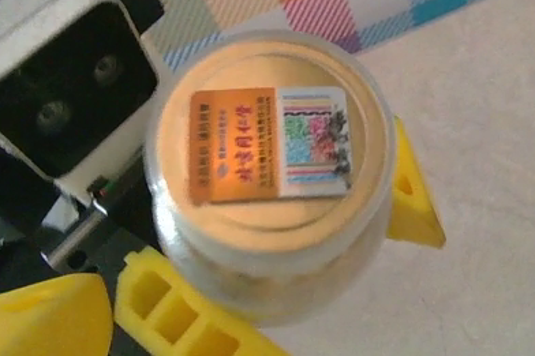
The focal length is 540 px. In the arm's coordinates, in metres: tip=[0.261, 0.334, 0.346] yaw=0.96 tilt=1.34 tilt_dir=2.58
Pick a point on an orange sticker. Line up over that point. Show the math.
Orange sticker: at (269, 145)
Going straight down, the gripper lands at: (339, 300)
Gap right in the image ≈ -0.004 m
Gap up in the image ≈ 0.011 m
Image right, in the arm's axes = (cos(yaw), sin(yaw)) = (cos(0.96), sin(0.96)) = (0.574, 0.819)
Image up, in the arm's axes = (-sin(yaw), cos(yaw)) = (-0.819, 0.574)
Move = gap right · image right + gap up · image up = -0.004 · (0.574, 0.819) + 0.011 · (-0.819, 0.574) = (-0.011, 0.003) m
Goal = tip + move = (0.261, 0.334) + (-0.011, 0.003) = (0.250, 0.337) m
Distance to move = √((-0.011)² + 0.003²) = 0.011 m
Lined up to begin with (within 0.02 m)? 0.011 < 0.02, so yes
